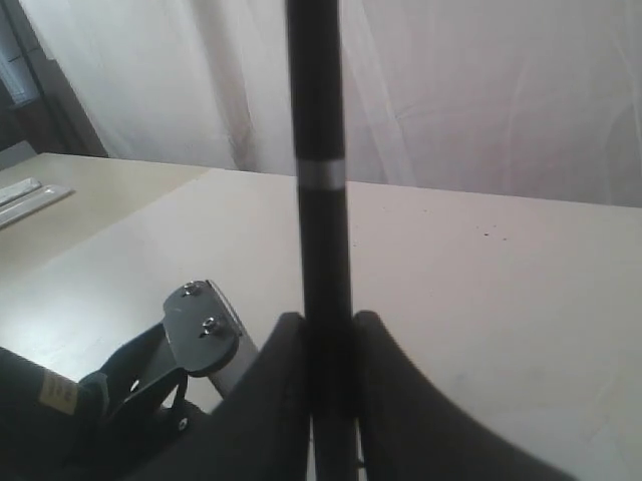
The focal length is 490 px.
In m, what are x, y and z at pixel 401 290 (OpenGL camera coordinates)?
(0.076, -0.066, -0.459)

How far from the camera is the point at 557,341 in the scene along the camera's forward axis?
0.350 meters

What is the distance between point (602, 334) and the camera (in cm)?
34.3

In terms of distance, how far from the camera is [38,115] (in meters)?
2.512

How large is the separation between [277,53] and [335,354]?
85.2 centimetres

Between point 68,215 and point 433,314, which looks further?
point 68,215

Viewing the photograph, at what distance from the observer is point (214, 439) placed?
0.070 m

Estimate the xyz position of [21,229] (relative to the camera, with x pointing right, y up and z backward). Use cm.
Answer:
(-67.4, -2.5, -112.6)

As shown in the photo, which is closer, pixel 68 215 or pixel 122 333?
pixel 122 333

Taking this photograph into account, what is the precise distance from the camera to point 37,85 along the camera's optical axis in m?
2.227

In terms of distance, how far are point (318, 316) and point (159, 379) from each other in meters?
0.139

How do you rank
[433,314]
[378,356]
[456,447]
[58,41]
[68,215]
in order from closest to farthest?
[456,447] < [378,356] < [433,314] < [68,215] < [58,41]

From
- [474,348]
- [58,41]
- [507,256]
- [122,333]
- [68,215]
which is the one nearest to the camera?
[474,348]

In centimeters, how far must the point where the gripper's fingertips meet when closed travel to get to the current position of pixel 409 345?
28.8

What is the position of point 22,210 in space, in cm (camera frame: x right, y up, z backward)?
(-75.8, 2.1, -127.1)

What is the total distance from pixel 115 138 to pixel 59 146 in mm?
895

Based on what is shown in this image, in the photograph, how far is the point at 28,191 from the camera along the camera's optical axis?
1437mm

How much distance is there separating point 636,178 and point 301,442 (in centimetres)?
57.6

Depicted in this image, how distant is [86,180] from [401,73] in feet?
3.345

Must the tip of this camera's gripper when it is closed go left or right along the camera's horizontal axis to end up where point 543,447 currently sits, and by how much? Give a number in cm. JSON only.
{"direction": "right", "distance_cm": 12.6}

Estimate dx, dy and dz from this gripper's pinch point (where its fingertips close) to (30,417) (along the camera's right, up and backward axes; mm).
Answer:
(-111, -42, -69)

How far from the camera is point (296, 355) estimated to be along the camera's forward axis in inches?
3.78

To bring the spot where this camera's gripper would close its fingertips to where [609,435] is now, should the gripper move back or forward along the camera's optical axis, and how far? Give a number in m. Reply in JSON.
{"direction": "forward", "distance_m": 0.159}

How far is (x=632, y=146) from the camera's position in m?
0.533

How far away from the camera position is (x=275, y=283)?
54.4 centimetres

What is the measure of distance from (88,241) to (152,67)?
0.591m

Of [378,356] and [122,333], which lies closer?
[378,356]
